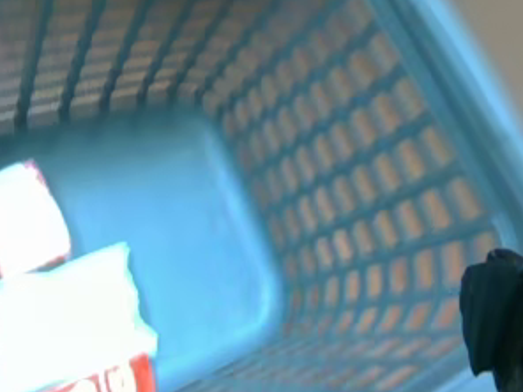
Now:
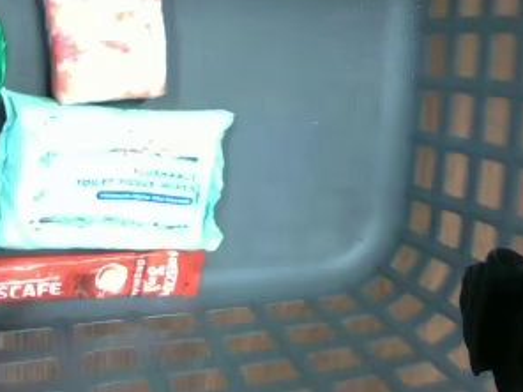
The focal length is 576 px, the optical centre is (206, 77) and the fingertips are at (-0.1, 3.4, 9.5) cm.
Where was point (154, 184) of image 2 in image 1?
[89, 312]
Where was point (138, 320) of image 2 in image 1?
out of view
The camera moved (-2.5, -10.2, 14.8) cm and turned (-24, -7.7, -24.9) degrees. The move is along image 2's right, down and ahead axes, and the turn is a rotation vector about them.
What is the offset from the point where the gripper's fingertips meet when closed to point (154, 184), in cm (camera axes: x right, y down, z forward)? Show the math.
Match in image 1: (89, 312)
Lens distortion: small
Corrected for the turn = (89, 312) rotated by (24, 7.7, 24.9) degrees = (140, 15)
Disparity in y = 15 − 184 = -169 px
Pixels from centre = 15 − 77 = -62 px
Depth = (focal length × move down − pixels from centre × move ahead) / disparity = (576 × (-10.2) − (-62) × 14.8) / (-169) = (-5875.2 − (-917.6)) / (-169) = -4957.6 / (-169) = 29.3 cm
Right of the camera = (x − centre x) × depth / focal length = (154 − 206) × 29.3 / 576 = -2.6 cm
Down from the camera = (y − centre y) × depth / focal length = (184 − 77) × 29.3 / 576 = 5.4 cm
Offset = (right, down, depth) − fingertips = (-2.6, 5.4, 29.3) − (-0.1, 3.4, 9.5) = (-2.5, 2.0, 19.8) cm
If I closed now, would that point be between the fingertips? no
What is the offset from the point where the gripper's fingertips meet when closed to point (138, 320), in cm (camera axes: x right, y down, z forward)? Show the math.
Match in image 1: out of view, so can't triangulate
Estimated depth ≈ 29.6 cm
Right of the camera = (x − centre x) × depth / focal length = (138 − 206) × 29.6 / 576 = -3.5 cm
Down from the camera = (y − centre y) × depth / focal length = (320 − 77) × 29.6 / 576 = 12.5 cm
Offset = (right, down, depth) − fingertips = (-3.5, 12.5, 29.6) − (-0.1, 3.4, 9.5) = (-3.4, 9.1, 20.1) cm
If I closed now, would that point be between the fingertips? no
